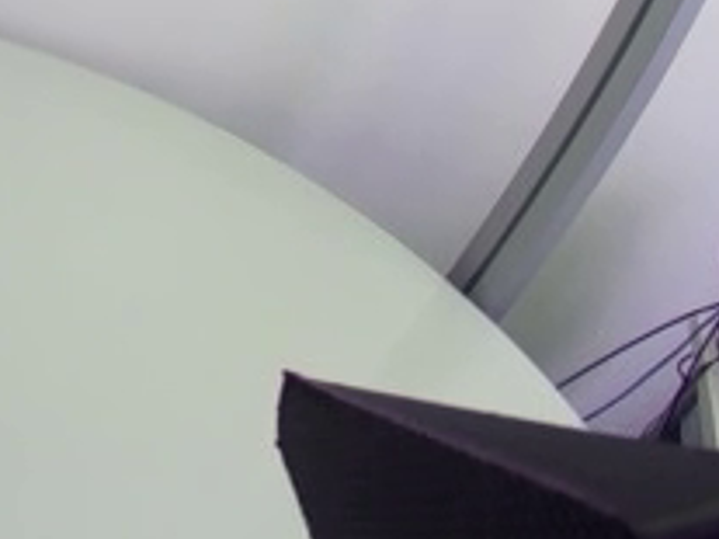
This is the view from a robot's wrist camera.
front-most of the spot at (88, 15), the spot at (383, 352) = spot at (383, 352)
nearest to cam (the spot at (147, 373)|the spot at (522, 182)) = spot at (147, 373)
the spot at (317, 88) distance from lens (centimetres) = 82
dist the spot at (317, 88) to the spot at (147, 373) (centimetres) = 48
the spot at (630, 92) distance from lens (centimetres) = 63
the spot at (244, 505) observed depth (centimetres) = 37
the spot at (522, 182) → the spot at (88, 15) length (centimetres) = 43
